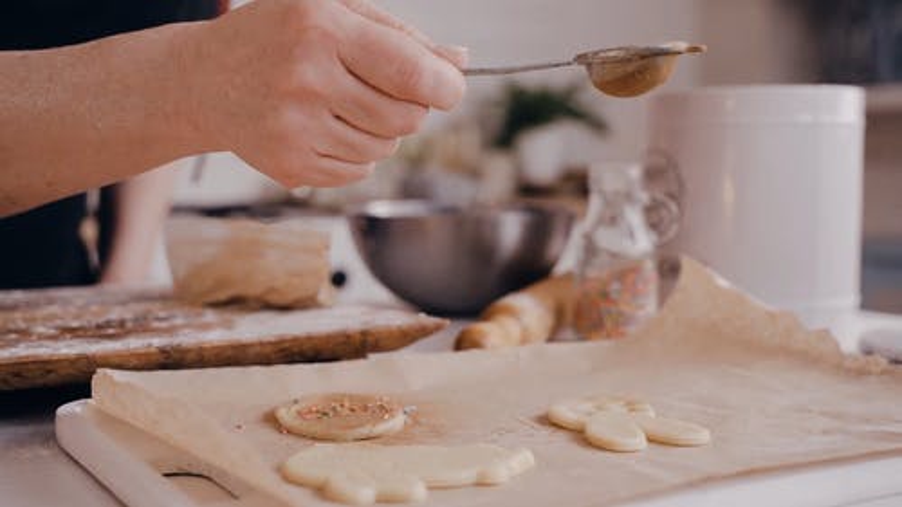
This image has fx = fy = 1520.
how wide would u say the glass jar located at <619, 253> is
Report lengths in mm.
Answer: approx. 59 mm
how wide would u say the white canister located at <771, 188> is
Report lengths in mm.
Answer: approx. 171 mm
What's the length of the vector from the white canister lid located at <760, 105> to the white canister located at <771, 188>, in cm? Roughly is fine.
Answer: approx. 6 cm
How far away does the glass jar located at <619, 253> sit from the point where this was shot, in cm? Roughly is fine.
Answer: approx. 115 cm
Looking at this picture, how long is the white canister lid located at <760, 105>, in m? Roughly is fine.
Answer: approx. 0.16 m
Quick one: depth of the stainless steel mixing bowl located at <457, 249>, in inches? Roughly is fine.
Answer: approx. 48 in
